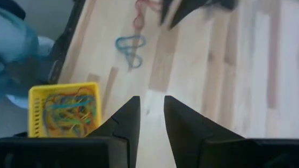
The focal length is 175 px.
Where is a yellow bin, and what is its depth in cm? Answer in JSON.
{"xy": [64, 110], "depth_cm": 32.8}
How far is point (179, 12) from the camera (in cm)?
32.9
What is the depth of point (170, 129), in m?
0.09
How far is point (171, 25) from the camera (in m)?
0.35
